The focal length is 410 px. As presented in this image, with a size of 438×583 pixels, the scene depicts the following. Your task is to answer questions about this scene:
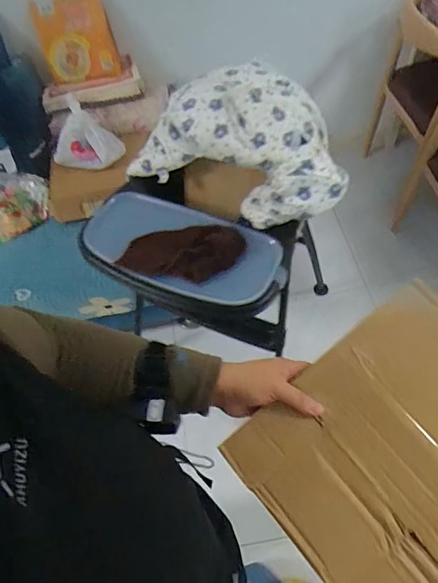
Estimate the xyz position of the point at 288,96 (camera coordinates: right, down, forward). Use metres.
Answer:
(0.144, -0.401, 0.839)

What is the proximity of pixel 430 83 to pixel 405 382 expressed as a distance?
1636mm

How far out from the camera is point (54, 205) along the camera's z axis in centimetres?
129.7

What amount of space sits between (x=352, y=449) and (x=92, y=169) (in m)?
1.161

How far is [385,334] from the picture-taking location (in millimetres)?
454

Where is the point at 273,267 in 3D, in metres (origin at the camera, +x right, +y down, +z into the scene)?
(0.105, -0.045, 0.785)

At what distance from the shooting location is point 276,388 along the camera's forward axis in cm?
45.1

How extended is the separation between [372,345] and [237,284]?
37.6cm

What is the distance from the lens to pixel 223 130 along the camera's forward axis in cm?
77.2

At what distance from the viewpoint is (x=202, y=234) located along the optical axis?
82.2 centimetres

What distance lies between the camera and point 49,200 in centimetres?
132.0

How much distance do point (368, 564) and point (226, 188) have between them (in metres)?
0.725

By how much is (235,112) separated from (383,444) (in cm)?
61.5

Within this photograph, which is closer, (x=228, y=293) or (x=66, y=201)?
(x=228, y=293)

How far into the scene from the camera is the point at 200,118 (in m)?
0.792

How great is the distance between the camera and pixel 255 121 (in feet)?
2.475

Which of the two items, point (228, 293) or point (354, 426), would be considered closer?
point (354, 426)

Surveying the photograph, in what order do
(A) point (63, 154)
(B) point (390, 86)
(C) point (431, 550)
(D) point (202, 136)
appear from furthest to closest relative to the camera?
(B) point (390, 86), (A) point (63, 154), (D) point (202, 136), (C) point (431, 550)

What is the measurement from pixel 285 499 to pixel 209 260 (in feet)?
1.599

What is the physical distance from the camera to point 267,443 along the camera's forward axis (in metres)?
0.442

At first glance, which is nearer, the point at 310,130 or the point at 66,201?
the point at 310,130

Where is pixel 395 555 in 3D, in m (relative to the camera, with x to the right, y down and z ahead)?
(0.175, 0.263, 0.407)

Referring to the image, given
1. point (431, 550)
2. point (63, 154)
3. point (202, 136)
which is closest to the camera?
point (431, 550)
